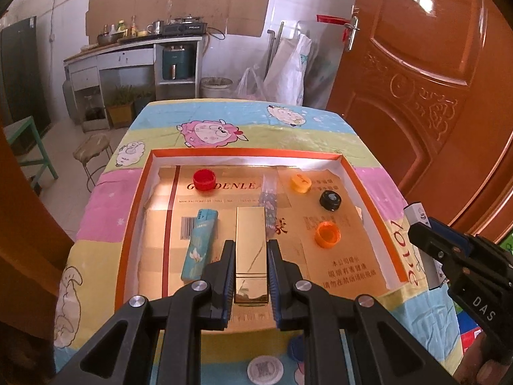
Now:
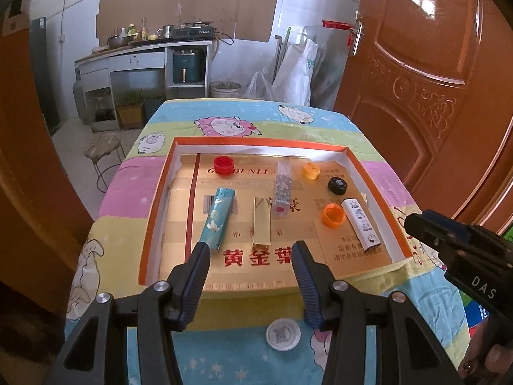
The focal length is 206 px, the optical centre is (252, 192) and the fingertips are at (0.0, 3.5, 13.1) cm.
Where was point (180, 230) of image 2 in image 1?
[157, 258]
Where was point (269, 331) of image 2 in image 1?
[250, 366]
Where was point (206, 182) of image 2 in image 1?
[184, 200]
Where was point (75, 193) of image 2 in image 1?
[51, 216]
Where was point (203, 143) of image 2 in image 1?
[182, 155]
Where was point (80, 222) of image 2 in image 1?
[58, 247]
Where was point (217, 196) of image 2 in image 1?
[199, 220]
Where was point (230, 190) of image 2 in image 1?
[212, 211]
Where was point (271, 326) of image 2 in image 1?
[253, 362]
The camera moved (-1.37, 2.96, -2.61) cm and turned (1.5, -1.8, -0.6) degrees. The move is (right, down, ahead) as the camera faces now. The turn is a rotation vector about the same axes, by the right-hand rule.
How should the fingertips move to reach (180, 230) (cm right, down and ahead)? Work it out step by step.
Same point in image 1: (157, 258)
Lens distortion: too large to triangulate
Depth by eye: about 21.6 cm
Right of the camera: about -7.9 cm
Down from the camera: about 4.2 cm
Offset = (right, down, depth) - fingertips = (-7.9, 4.2, 21.6) - (0.0, 3.5, 13.1) = (-7.9, 0.7, 8.5) cm
Between the fingers? no
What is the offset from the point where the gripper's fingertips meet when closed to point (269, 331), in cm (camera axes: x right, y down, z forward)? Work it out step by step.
Same point in image 1: (250, 366)
Lens distortion: too large to triangulate
Depth by eye: about 14.7 cm
Right of the camera: about 1.5 cm
Down from the camera: about 11.9 cm
Offset = (right, down, depth) - fingertips = (1.5, 11.9, 14.7) - (0.0, 3.5, 13.1) = (1.5, 8.4, 1.6) cm
Between the fingers? no
